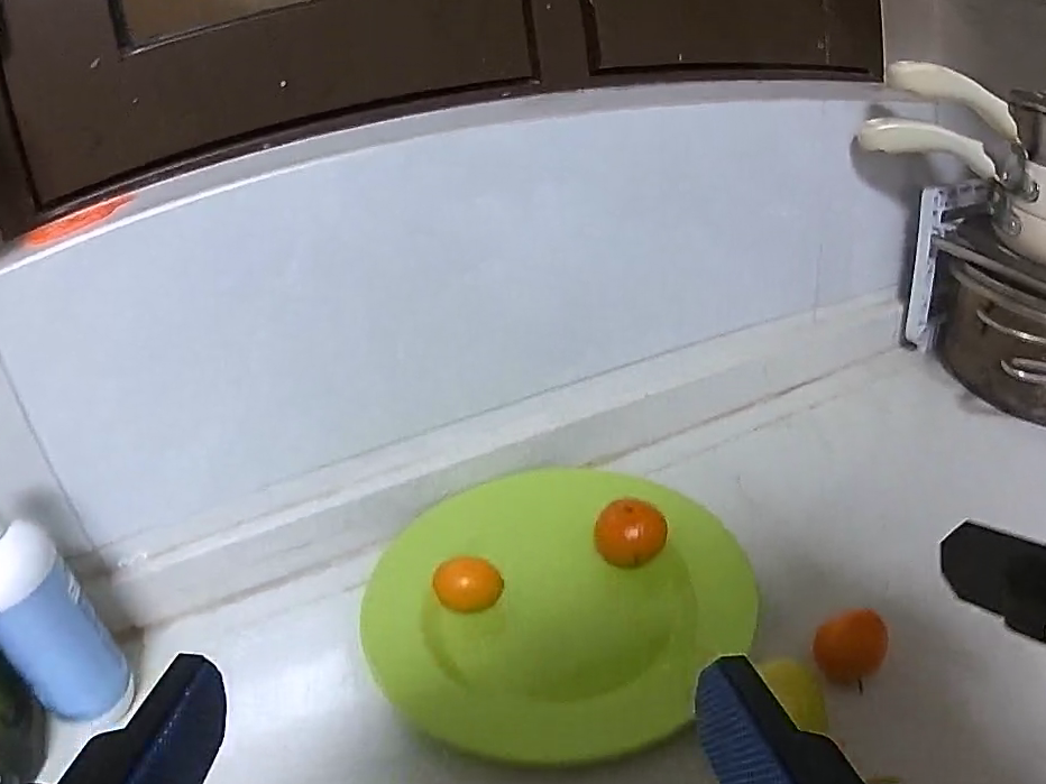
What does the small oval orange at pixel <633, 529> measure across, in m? I'd estimate 0.043 metres.
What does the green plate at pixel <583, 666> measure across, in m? I'd estimate 0.216 metres.
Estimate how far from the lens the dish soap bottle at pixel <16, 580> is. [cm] Somewhere near 28.8 centimetres.
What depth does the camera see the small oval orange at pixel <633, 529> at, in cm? 38.2 centimetres from the camera.
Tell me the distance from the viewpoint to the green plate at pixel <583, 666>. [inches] It's roughly 13.7 inches from the lens.
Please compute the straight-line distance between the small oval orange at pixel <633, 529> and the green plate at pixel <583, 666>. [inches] Roughly 3.3 inches in a straight line.
